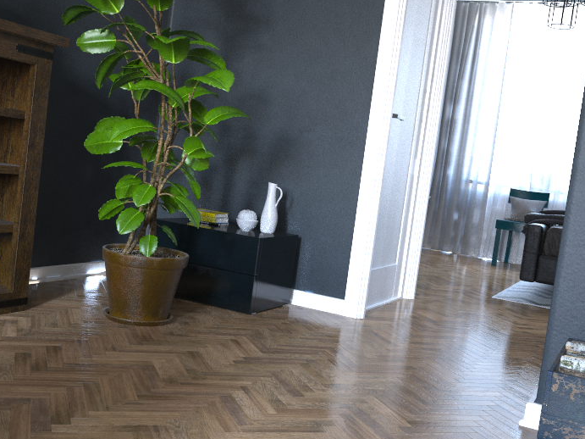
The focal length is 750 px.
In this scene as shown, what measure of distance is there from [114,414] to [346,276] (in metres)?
2.08

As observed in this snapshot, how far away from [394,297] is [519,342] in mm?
1006

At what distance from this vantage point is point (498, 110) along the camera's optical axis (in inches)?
320

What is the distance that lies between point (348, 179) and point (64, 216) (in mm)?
1518

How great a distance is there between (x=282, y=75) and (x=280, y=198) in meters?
0.75

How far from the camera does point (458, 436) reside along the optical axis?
7.66 feet

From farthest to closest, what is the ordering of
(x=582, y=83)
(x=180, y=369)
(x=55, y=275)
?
(x=582, y=83) → (x=55, y=275) → (x=180, y=369)

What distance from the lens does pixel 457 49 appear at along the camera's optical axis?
8.35 meters

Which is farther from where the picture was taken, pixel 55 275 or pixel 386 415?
pixel 55 275

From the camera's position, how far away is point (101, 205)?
4204 millimetres

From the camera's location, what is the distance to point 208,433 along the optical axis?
2.09 metres

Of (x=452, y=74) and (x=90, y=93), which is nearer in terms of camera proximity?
(x=90, y=93)

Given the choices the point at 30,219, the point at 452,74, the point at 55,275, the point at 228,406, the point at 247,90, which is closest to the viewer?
the point at 228,406

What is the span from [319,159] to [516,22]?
488 cm

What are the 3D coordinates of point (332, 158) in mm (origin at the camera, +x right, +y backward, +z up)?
(216, -4075, 329)

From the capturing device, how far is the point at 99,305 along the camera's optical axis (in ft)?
11.5

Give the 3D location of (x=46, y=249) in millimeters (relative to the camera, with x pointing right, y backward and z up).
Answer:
(-1270, -3876, -155)

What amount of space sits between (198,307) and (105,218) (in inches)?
28.1

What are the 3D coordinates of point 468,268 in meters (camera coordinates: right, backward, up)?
(1.66, -7.08, -0.46)

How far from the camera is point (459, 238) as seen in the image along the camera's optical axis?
837 cm

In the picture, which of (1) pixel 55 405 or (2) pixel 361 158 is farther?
(2) pixel 361 158

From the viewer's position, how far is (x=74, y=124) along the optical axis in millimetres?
3920

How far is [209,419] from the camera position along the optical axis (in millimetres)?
2200
